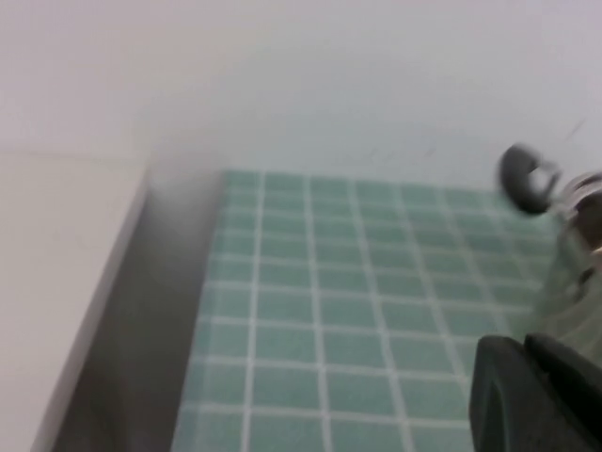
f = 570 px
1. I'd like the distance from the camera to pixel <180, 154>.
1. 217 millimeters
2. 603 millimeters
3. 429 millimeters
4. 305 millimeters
2
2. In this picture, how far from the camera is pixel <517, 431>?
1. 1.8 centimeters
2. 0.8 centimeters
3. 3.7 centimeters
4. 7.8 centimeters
4
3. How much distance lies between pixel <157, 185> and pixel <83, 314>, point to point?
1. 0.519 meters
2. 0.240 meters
2
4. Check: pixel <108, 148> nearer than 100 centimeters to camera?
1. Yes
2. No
1
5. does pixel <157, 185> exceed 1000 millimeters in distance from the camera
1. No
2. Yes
1
